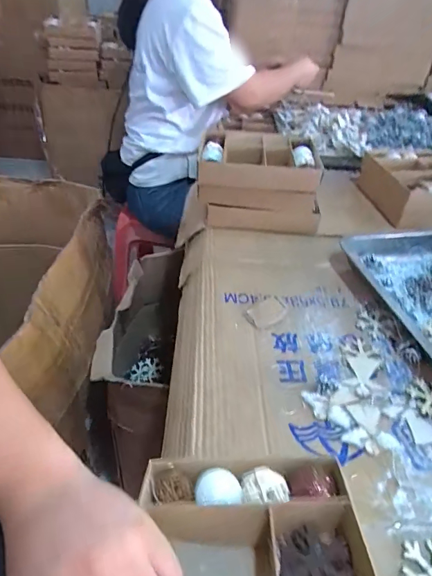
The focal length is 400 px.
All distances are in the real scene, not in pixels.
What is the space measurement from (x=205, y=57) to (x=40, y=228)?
1.934 feet

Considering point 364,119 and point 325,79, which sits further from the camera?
point 325,79

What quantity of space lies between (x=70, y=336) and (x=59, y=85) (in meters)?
1.506

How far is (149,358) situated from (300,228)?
509 mm

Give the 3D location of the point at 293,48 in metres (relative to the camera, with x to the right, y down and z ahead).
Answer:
(0.250, -0.777, 1.301)

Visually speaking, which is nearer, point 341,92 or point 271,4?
point 271,4

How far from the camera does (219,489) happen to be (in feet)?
1.101

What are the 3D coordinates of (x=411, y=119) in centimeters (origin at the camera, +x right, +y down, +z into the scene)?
(50.6, -43.6, 103.9)

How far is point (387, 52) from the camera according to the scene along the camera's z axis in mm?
1337

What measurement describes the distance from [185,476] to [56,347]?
1.441 feet

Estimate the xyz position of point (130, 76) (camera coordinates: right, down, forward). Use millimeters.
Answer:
(-213, -527, 1002)

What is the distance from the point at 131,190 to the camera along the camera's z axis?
1.169 metres

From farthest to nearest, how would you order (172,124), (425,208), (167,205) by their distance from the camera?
(167,205), (172,124), (425,208)

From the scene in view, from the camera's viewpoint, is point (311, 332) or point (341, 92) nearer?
point (311, 332)

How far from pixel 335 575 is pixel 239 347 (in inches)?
11.15

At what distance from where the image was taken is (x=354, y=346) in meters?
0.525

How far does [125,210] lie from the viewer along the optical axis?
4.036 feet

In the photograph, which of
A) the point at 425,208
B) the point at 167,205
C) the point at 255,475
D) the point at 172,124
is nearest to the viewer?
the point at 255,475

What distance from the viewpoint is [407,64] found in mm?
1355

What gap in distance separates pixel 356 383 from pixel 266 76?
2.726 feet

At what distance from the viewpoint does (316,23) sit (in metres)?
1.271

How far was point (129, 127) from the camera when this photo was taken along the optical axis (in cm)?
112.2

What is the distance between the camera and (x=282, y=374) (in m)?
0.491
